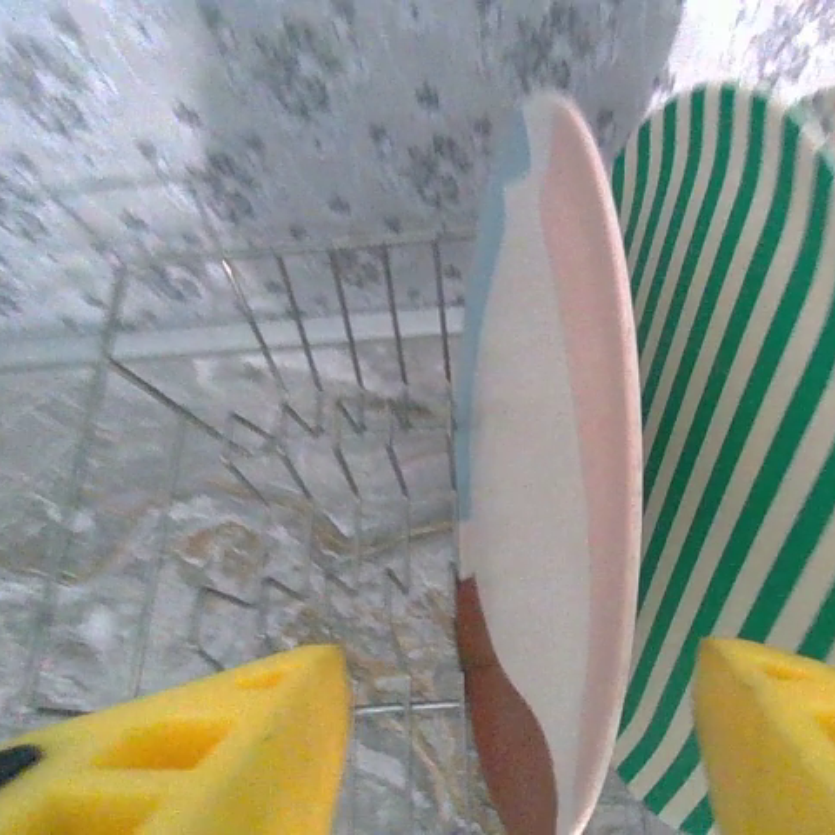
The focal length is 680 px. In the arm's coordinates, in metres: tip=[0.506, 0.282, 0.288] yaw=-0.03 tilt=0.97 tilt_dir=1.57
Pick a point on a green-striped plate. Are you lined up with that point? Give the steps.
Green-striped plate: pixel (774, 390)
Spot straight below the gripper: (537, 746)
Gap right in the picture ≈ 0.066 m
Gap up in the picture ≈ 0.079 m
Picture right, in the arm's axes = (cos(yaw), sin(yaw)) = (cos(-0.03), sin(-0.03)) = (1.000, -0.030)
Picture up, in the arm's axes = (-sin(yaw), cos(yaw)) = (0.030, 1.000)
Move = gap right × picture right + gap up × picture up = 0.066 × (1.000, -0.030) + 0.079 × (0.030, 1.000) = (0.068, 0.077) m
Target = tip + move = (0.506, 0.282) + (0.068, 0.077) = (0.574, 0.359) m
Length of the move = √(0.068² + 0.077²) = 0.103 m
Lined up (within 0.02 m)? 0.103 ≥ 0.02, so no
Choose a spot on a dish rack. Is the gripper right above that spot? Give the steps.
Dish rack: pixel (202, 496)
Spot straight below the gripper: (537, 746)
Gap right in the picture ≈ -0.190 m
Gap up in the picture ≈ 0.143 m
Picture right, in the arm's axes = (cos(yaw), sin(yaw)) = (cos(-0.03), sin(-0.03)) = (1.000, -0.030)
Picture up, in the arm's axes = (-sin(yaw), cos(yaw)) = (0.030, 1.000)
Move = gap right × picture right + gap up × picture up = -0.190 × (1.000, -0.030) + 0.143 × (0.030, 1.000) = (-0.186, 0.149) m
Target = tip + move = (0.506, 0.282) + (-0.186, 0.149) = (0.320, 0.431) m
Length of the move = √((-0.186)² + 0.149²) = 0.238 m
Lined up (within 0.02 m)? 0.238 ≥ 0.02, so no
